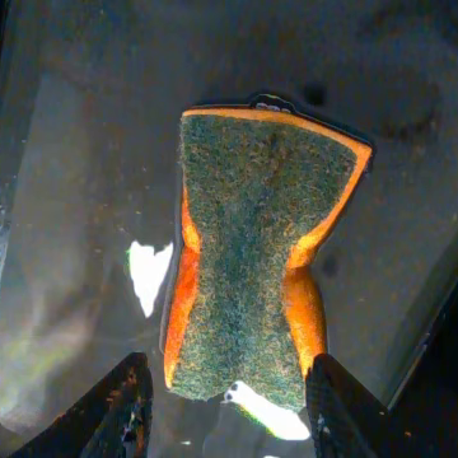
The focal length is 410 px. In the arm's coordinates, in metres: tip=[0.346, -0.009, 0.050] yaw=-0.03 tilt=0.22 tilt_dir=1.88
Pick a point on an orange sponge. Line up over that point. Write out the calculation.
Orange sponge: pixel (251, 248)
Going straight down, the gripper lands at: (232, 320)
Error right in the picture ≈ 0.004 m
Error up in the picture ≈ 0.023 m
Picture right, in the arm's axes = (cos(yaw), sin(yaw)) = (cos(-0.03), sin(-0.03)) = (1.000, -0.030)
Picture up, in the arm's axes = (-sin(yaw), cos(yaw)) = (0.030, 1.000)
Move = error right · picture right + error up · picture up = 0.004 · (1.000, -0.030) + 0.023 · (0.030, 1.000) = (0.005, 0.023) m
Target = tip + move = (0.346, -0.009) + (0.005, 0.023) = (0.351, 0.014) m
Length of the move = √(0.005² + 0.023²) = 0.024 m
Lined up before moving (within 0.02 m)? 0.024 ≥ 0.02, so no
